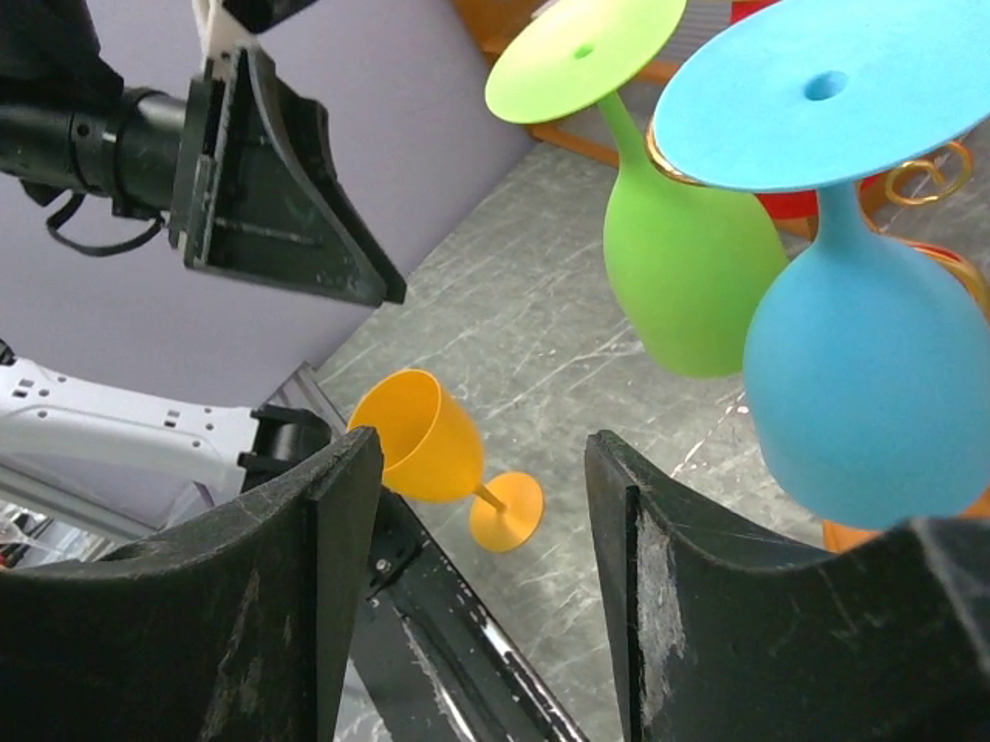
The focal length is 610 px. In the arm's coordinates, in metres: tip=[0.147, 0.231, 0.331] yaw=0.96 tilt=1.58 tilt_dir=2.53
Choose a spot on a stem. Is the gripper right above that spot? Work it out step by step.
Stem: pixel (500, 509)
Spot straight below the gripper: (770, 696)
Gap right in the picture: about -0.185 m
Gap up in the picture: about 0.166 m
Picture right, in the arm's axes = (cos(yaw), sin(yaw)) = (cos(0.96), sin(0.96)) = (0.574, 0.819)
Picture up, in the arm's axes = (-sin(yaw), cos(yaw)) = (-0.819, 0.574)
Move = gap right * picture right + gap up * picture up = -0.185 * (0.574, 0.819) + 0.166 * (-0.819, 0.574) = (-0.242, -0.056) m
Goal = tip + move = (0.147, 0.231) + (-0.242, -0.056) = (-0.095, 0.175) m
Distance to move = sqrt((-0.242)^2 + (-0.056)^2) = 0.248 m
Lined up (within 0.02 m)? 0.248 >= 0.02, so no
